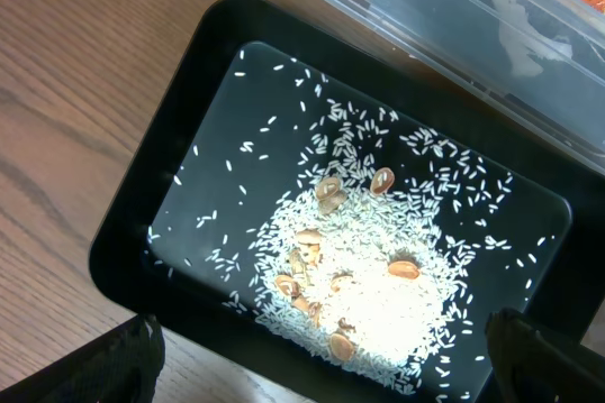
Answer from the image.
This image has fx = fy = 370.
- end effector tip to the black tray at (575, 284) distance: 0.20 m.
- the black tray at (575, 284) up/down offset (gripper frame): 0.07 m down.
